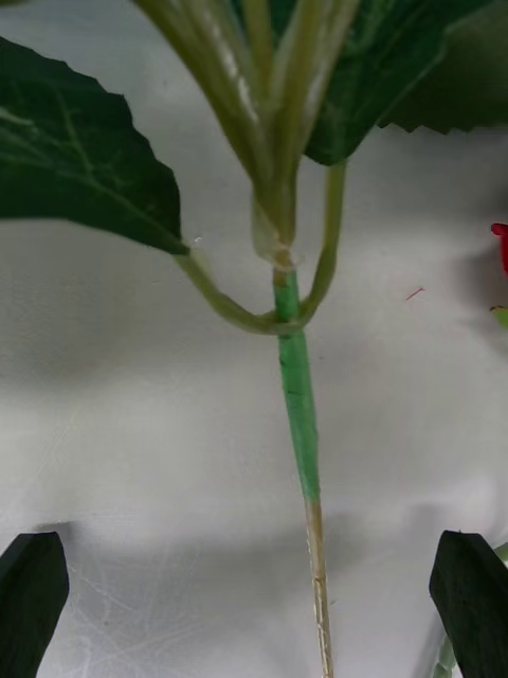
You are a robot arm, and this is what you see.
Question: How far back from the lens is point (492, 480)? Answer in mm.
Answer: 124 mm

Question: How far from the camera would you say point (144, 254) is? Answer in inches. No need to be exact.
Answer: 4 in

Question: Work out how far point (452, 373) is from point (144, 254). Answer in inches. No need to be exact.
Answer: 3 in

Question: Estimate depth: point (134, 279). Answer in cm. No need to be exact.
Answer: 9 cm

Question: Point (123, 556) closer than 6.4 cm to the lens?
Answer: no

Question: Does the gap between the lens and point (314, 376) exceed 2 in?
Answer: yes

